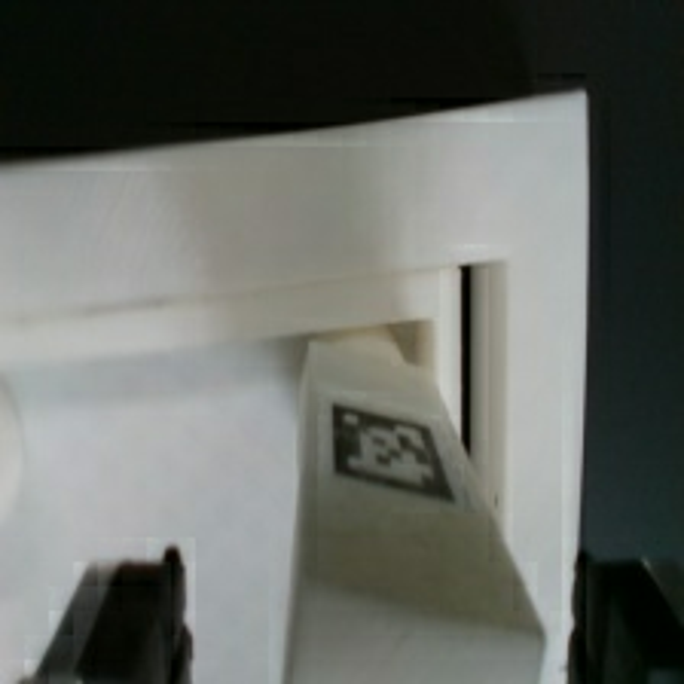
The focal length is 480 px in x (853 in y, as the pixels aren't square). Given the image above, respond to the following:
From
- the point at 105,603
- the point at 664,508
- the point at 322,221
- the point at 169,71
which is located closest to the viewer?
the point at 105,603

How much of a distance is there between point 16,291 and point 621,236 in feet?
0.527

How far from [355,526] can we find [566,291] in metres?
0.073

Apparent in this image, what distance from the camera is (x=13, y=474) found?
0.458ft

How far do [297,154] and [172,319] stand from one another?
1.43 inches

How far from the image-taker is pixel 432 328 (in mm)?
116

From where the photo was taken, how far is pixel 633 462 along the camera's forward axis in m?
0.155

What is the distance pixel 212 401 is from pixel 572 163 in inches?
4.04

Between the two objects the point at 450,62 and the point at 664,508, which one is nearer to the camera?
the point at 450,62

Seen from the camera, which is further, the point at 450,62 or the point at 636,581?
the point at 450,62

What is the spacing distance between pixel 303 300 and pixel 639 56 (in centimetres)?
10.4

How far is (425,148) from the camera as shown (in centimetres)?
11.0

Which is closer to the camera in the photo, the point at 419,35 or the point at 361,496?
the point at 361,496

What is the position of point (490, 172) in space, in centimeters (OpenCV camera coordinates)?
(3.3, -2.1, 11.1)

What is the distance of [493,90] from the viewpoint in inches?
5.37

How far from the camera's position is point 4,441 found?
0.446 ft

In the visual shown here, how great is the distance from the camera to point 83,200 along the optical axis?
107 millimetres

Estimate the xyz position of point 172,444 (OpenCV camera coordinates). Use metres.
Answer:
(-0.052, 0.018, 0.144)

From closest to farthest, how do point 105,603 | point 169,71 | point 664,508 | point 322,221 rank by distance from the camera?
point 105,603 < point 322,221 < point 169,71 < point 664,508

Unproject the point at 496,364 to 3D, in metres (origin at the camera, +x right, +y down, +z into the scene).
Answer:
(0.037, 0.004, 0.120)

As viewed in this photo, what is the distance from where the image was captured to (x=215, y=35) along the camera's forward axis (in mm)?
131

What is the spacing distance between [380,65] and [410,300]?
0.043 metres

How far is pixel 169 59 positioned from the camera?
131 millimetres
